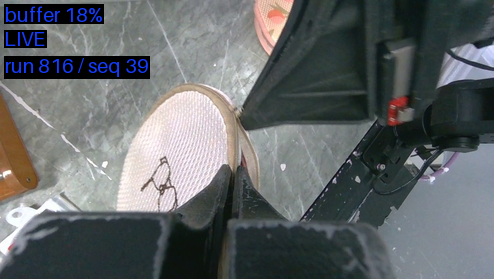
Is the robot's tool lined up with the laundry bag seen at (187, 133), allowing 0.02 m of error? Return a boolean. false
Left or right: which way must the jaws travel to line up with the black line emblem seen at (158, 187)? left
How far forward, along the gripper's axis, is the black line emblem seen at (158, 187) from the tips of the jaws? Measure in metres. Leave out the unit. 0.013
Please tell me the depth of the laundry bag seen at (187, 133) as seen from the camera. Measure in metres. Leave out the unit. 0.187
